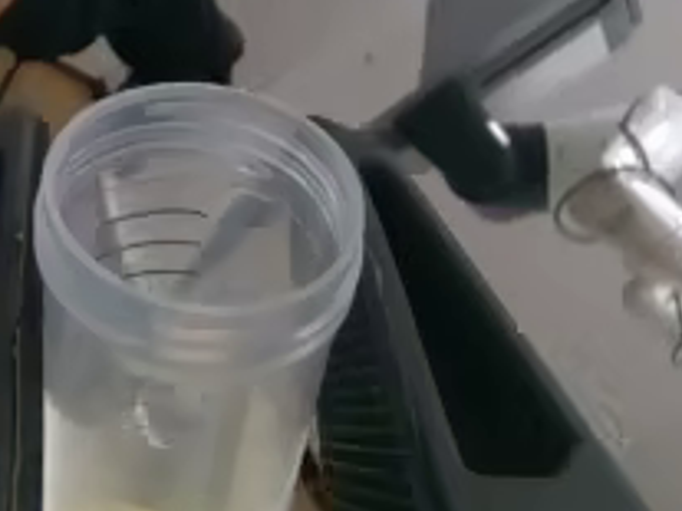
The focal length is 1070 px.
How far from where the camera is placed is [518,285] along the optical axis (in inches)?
127.02

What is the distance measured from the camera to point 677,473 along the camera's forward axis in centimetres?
300.7

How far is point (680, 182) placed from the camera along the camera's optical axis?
1583 millimetres

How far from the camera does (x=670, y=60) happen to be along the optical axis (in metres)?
3.150

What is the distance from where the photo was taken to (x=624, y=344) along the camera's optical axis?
3112mm

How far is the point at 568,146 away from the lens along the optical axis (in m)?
1.771

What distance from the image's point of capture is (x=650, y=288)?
152.3 cm

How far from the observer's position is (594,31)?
1.947 m

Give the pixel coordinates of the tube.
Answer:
(176, 417)

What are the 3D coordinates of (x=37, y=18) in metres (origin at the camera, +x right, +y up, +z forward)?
(-0.280, 0.221, 0.955)
